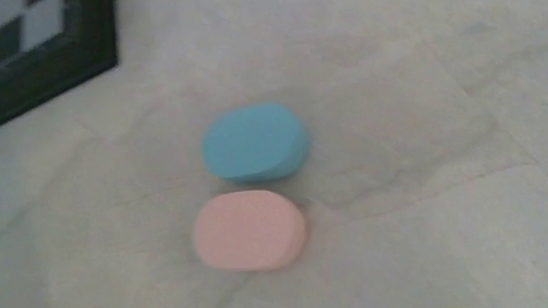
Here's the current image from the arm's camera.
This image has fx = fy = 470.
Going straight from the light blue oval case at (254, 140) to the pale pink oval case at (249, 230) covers 1.9 in.
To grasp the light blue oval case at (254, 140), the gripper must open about 2.4 in.
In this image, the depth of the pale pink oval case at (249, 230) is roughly 9.5 in.
